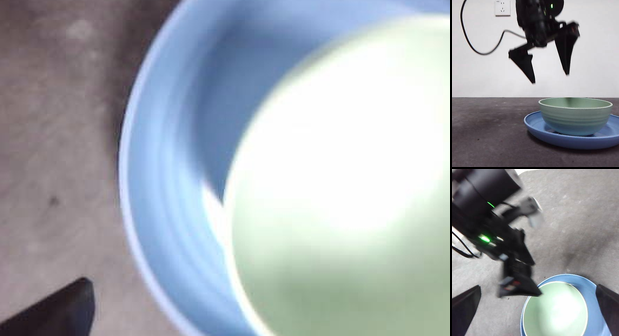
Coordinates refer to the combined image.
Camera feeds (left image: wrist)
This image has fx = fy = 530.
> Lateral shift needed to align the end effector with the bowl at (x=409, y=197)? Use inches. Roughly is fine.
right by 2 inches
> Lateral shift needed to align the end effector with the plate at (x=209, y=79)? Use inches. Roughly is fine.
left by 1 inch
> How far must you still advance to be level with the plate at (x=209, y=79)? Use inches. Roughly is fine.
4 inches
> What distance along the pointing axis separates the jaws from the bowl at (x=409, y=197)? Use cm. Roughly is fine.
11 centimetres
